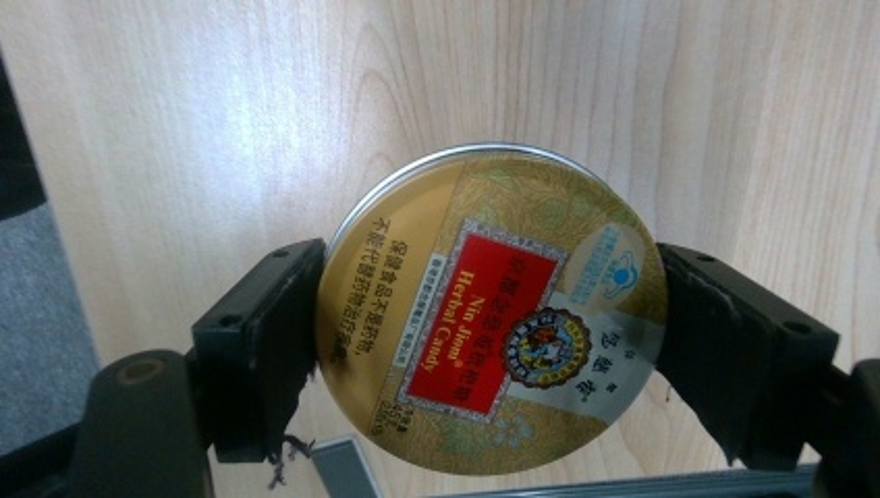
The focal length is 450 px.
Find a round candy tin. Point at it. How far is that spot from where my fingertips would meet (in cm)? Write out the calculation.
Where the fingertips would meet: pixel (475, 274), depth ≈ 11.2 cm
Round candy tin: pixel (492, 291), depth ≈ 8.3 cm
Forward = object depth - fingertip depth = 8.3 - 11.2 = -2.9 cm
Right of the fingertips ≈ 0.1 cm
Down from the fingertips ≈ 0.1 cm
Distance = sqrt(forward^2 + right^2 + down^2) = sqrt((-2.9)^2 + 0.1^2 + 0.1^2) = 2.9 cm
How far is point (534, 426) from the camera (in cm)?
9.1
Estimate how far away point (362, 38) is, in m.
0.160
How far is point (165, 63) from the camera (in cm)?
15.8
